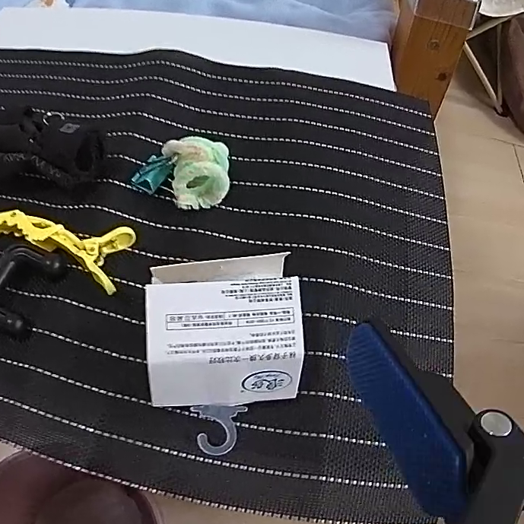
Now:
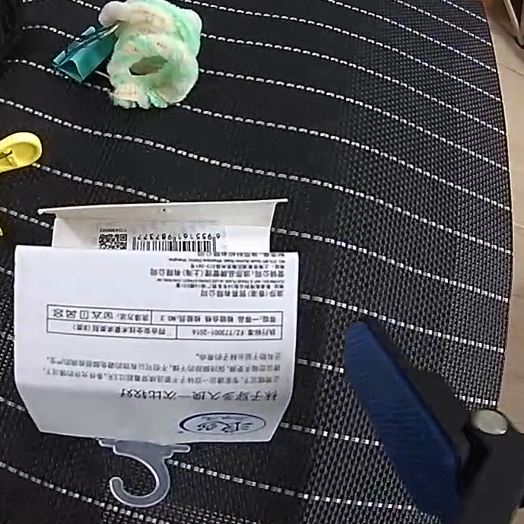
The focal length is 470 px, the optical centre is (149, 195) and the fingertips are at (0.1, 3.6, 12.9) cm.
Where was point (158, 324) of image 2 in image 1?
[227, 319]
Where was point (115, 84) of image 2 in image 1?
[178, 194]
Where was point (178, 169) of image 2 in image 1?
[221, 246]
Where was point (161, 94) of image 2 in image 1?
[206, 199]
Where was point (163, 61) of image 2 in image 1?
[206, 178]
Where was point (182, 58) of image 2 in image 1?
[219, 175]
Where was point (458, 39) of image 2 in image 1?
[408, 136]
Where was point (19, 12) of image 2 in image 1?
[104, 146]
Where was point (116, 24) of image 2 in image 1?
[175, 155]
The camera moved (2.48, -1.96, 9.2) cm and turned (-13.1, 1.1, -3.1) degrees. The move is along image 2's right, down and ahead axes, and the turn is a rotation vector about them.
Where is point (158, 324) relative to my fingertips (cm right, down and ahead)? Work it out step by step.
In image 1: (227, 319)
Lens distortion: small
Corrected for the turn = (227, 319) rotated by (13.1, -1.1, 3.1) degrees = (212, 212)
Shift in y = 212 - 324 = -112 px
Pixels from centre = 212 - 195 = 17 px
Depth = (focal length × move down - pixels from centre × move ahead) / shift = (470 × (-1.96) - 17 × 9.2) / (-112) = (-921.2 - 156.4) / (-112) = -1077.6 / (-112) = 9.6 cm
Right of the camera = (x - centre x) × depth / focal length = (158 - 149) × 9.6 / 470 = 0.2 cm
Down from the camera = (y - centre y) × depth / focal length = (324 - 195) × 9.6 / 470 = 2.6 cm
Offset = (right, down, depth) - fingertips = (0.2, 2.6, 9.6) - (0.1, 3.6, 12.9) = (0.1, -1.0, -3.3) cm
Between the fingers? maybe
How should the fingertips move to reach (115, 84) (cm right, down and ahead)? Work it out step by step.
In image 1: (178, 194)
Lens distortion: small
Corrected for the turn = (178, 194) rotated by (13.1, -1.1, 3.1) degrees = (173, 86)
Shift in x = 173 - 115 = 58 px
Pixels from centre = 173 - 149 = 24 px
Depth = (focal length × move right - pixels from centre × move ahead) / shift = (470 × 2.48 - 24 × 9.2) / 58 = (1165.6 - 220.8) / 58 = 944.8 / 58 = 16.3 cm
Right of the camera = (x - centre x) × depth / focal length = (115 - 149) × 16.3 / 470 = -1.2 cm
Down from the camera = (y - centre y) × depth / focal length = (84 - 195) × 16.3 / 470 = -3.8 cm
Offset = (right, down, depth) - fingertips = (-1.2, -3.8, 16.3) - (0.1, 3.6, 12.9) = (-1.3, -7.4, 3.4) cm
Between the fingers? no
